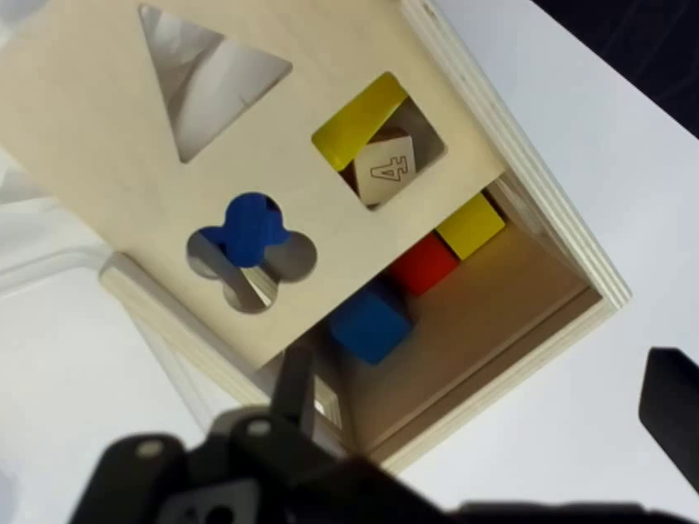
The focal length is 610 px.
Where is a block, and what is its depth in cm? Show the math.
Location: (425, 262)
Edges: (400, 286), (446, 246)
Size in the image = sqrt((446 - 400)^2 + (286 - 246)^2) = 61 px
True size ≈ 3.2 cm
Depth = focal length * true size / size in the image = 610 * 3.2 / 61 = 32.0 cm
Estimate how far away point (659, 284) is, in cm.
39.5
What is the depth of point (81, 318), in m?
0.344
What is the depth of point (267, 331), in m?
0.227
